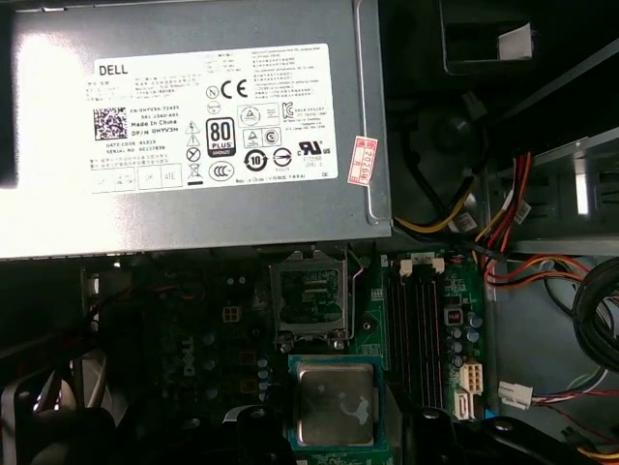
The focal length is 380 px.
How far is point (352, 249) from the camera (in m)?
0.26
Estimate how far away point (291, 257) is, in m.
0.24
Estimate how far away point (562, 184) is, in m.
0.27
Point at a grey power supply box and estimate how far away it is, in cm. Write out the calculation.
Position in the image: (179, 125)
Edge pixels: (15, 133), (384, 116)
Size in pixels = √((384 − 15)² + (133 − 116)²) = 369 px
Actual size ≈ 11.4 cm
Distance from the camera = focal length × actual size ÷ size in pixels = 380 × 11.4 ÷ 369 = 11.7 cm
